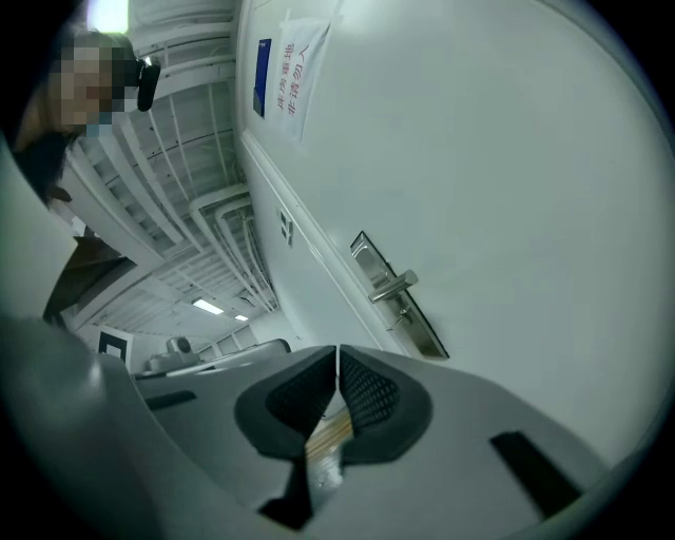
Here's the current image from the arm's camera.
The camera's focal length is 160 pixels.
distance from camera to the key near [403, 313]? -> about 12.7 inches
camera to the spot at [326, 226] distance pls -> about 17.2 inches
quick check: the spot at [342, 197] or the spot at [438, 167] closer to cam? -> the spot at [438, 167]
Depth reading at the spot at [342, 320]? -> about 27.5 inches
Distance of the spot at [272, 135] from the lens? -> about 17.2 inches
